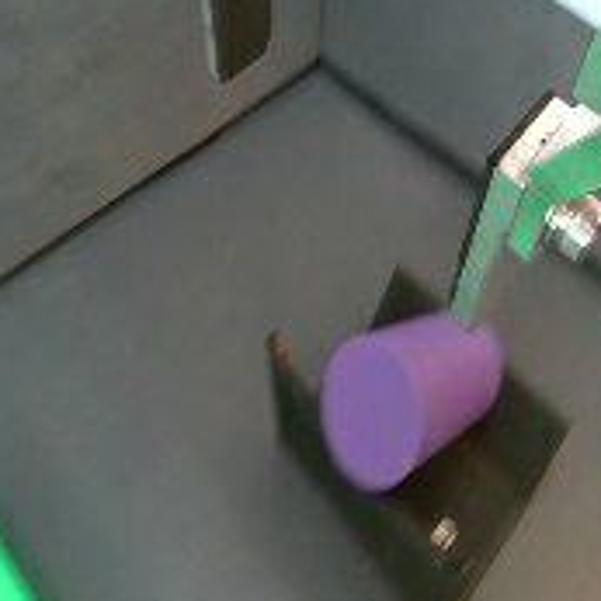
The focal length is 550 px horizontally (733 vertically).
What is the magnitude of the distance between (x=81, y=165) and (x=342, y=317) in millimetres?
220

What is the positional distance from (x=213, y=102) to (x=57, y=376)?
0.213 m

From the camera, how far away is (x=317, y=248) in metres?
0.402

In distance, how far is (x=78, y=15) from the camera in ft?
1.351

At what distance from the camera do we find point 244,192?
0.436 metres

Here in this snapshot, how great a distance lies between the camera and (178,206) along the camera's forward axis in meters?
0.431

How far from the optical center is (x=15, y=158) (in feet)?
1.298

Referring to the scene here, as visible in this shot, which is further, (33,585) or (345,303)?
(345,303)

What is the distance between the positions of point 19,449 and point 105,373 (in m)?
0.059

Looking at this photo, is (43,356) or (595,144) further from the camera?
(43,356)

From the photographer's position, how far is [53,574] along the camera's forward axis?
0.966ft

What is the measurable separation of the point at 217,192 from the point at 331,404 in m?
0.229

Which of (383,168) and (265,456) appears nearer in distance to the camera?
(265,456)

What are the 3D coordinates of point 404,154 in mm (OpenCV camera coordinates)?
(87, -92, 450)

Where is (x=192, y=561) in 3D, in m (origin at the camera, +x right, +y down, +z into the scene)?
(-0.057, 0.104, 0.295)

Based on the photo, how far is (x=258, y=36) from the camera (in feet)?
0.500

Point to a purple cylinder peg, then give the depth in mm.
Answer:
(411,397), 224 mm

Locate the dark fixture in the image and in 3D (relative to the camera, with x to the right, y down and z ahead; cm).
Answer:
[474,529], at (9.1, 9.0, 28.8)

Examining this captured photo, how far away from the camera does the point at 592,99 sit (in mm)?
95
